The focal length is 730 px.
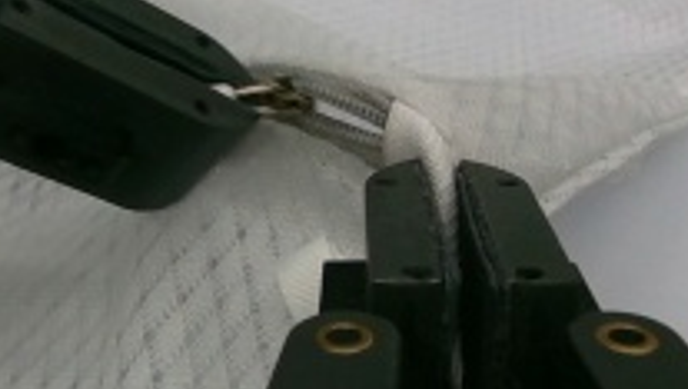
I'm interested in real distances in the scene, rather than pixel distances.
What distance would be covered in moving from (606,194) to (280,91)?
5.01 inches

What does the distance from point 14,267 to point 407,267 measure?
0.13 m

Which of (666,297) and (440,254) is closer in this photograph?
(440,254)

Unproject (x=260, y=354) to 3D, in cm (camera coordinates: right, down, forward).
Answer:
(-1.6, 3.2, 14.5)

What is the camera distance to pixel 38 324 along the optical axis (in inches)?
6.67

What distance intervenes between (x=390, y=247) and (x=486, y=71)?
17.5 cm

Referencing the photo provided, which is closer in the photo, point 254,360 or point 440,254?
point 440,254

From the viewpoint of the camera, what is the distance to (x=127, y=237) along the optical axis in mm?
174

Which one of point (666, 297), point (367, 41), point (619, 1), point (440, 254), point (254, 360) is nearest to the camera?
point (440, 254)

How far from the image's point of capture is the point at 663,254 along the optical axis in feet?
0.69

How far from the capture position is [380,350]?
0.07 meters

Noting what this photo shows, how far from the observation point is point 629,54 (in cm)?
26.3

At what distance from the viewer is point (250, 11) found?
9.42 inches

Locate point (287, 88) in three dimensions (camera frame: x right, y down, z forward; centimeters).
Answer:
(-1.0, -2.0, 13.4)

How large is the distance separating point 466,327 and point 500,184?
20 millimetres

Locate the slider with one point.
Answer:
(280, 98)

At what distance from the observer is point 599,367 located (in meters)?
0.06

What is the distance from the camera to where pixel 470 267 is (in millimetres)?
88
